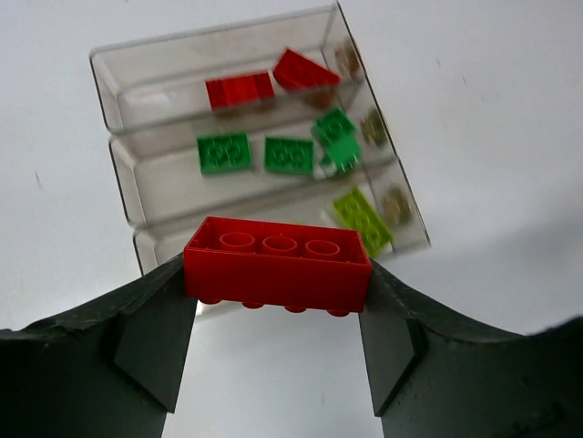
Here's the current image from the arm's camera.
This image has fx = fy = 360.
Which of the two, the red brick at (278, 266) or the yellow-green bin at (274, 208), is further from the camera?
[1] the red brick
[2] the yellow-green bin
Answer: [2]
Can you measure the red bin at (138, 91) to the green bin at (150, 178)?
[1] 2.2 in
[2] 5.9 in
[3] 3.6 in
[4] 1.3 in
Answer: [3]
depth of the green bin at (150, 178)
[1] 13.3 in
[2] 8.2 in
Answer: [1]
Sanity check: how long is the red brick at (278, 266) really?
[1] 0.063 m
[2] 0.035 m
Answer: [1]
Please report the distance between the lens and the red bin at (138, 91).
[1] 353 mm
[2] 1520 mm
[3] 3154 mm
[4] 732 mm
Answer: [1]
